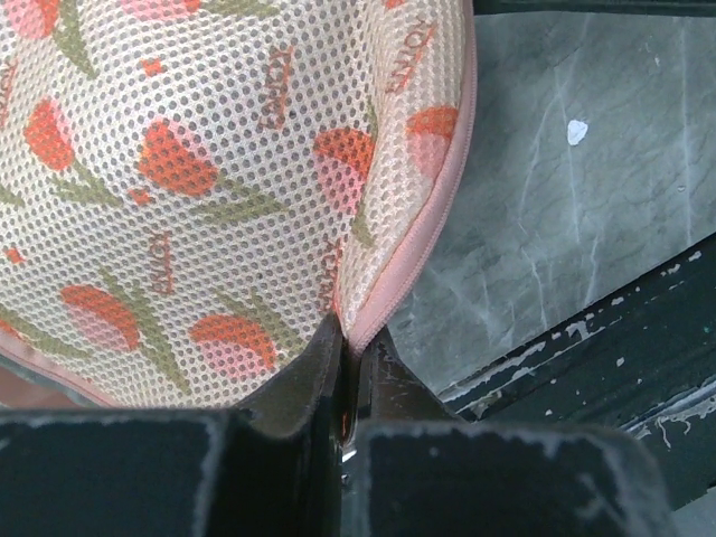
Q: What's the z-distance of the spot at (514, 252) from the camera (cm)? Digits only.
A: 21.3
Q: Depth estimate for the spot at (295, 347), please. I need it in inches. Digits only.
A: 6.3
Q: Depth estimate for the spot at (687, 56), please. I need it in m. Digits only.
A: 0.196
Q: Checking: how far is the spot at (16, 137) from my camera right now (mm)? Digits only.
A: 155
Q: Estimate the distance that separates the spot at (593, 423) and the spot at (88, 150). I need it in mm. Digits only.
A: 236
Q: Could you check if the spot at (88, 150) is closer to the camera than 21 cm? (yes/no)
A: yes
